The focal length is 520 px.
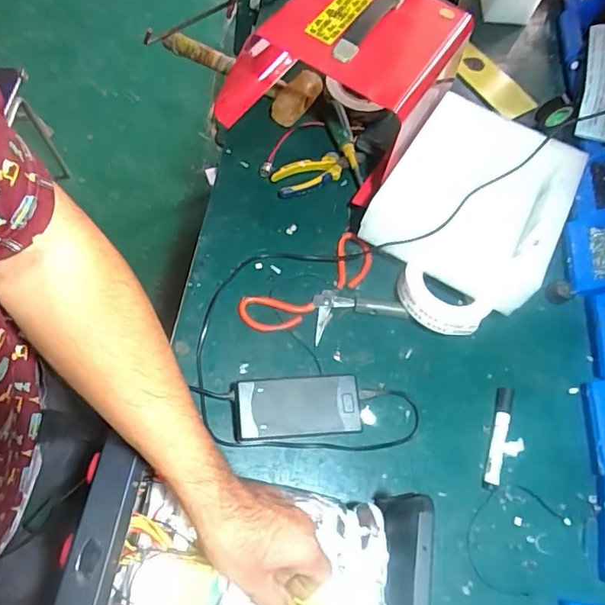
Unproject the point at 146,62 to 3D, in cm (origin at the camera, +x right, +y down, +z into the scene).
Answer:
(-54.7, -83.4, 175.2)

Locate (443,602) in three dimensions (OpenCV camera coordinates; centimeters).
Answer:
(15.4, 33.5, 60.2)

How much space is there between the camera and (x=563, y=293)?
2.551 feet

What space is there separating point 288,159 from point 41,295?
0.573 meters

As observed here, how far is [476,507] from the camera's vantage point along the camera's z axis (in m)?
0.650

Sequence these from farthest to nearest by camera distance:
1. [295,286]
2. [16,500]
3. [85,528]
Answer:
[295,286], [85,528], [16,500]

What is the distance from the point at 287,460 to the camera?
0.641m

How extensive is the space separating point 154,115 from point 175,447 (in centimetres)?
158.8

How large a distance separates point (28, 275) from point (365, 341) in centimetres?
49.4

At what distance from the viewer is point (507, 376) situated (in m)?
0.726

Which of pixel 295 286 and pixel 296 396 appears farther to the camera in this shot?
pixel 295 286

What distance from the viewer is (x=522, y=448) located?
686mm

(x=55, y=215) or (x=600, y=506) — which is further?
(x=600, y=506)

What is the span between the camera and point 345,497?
0.627 meters

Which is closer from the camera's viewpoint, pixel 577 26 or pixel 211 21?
pixel 577 26

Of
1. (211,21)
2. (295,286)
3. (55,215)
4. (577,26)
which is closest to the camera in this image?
(55,215)

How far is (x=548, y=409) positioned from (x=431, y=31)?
545 millimetres

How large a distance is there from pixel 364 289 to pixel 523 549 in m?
0.365

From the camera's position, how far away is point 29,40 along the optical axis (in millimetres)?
1800

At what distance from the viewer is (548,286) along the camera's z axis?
0.783 meters

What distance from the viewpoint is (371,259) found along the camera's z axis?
753mm

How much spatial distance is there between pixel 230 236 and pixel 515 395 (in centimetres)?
44.4

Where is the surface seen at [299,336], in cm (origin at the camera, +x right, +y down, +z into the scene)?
(-0.7, 4.6, 70.8)
